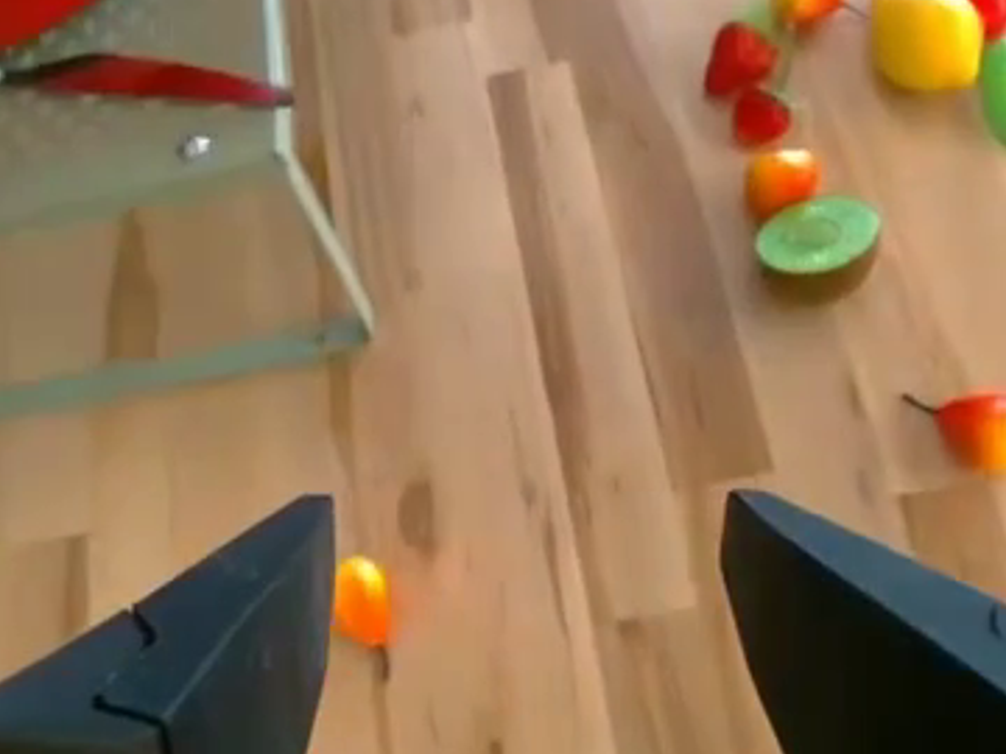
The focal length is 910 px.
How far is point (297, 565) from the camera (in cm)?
8.5
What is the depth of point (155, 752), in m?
0.06
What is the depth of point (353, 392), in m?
0.42
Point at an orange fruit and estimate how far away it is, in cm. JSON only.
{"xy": [786, 168], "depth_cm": 40.0}
